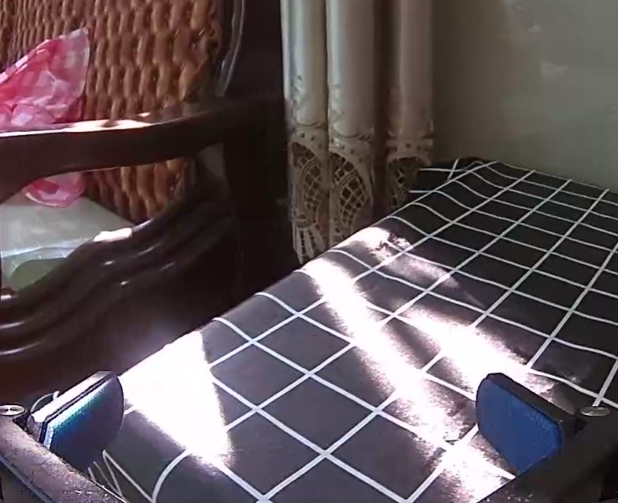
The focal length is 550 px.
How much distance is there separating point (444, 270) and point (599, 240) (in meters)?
0.16

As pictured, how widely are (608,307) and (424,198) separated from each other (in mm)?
218

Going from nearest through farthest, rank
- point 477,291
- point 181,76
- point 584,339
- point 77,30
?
point 584,339 < point 477,291 < point 181,76 < point 77,30

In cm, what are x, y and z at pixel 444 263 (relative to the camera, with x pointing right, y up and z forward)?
(10.1, -0.9, 40.7)

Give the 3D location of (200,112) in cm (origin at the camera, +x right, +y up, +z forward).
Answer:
(-13.0, 16.7, 64.3)

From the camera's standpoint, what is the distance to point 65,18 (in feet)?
3.38

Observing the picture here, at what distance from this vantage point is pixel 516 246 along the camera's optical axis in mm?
431

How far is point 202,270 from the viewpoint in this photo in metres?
0.73

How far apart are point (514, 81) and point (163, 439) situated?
56.5 cm

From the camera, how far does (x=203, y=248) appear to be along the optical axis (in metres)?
0.73

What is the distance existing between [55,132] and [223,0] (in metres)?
0.33

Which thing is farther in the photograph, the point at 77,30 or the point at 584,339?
the point at 77,30

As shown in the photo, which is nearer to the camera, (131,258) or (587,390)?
(587,390)

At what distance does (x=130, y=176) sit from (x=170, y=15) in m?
0.26

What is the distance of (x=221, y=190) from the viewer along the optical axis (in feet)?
2.42

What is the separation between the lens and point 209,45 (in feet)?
2.35

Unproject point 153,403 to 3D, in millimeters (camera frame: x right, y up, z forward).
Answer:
(-81, -79, 274)

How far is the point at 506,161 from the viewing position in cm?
65.2

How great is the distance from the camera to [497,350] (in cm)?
30.7

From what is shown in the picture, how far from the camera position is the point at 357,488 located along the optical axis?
0.730 feet

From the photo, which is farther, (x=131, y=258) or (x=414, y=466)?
(x=131, y=258)

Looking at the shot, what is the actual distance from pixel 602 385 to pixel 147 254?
56.3cm

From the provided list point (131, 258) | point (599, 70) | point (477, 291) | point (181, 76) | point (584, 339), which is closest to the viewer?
point (584, 339)
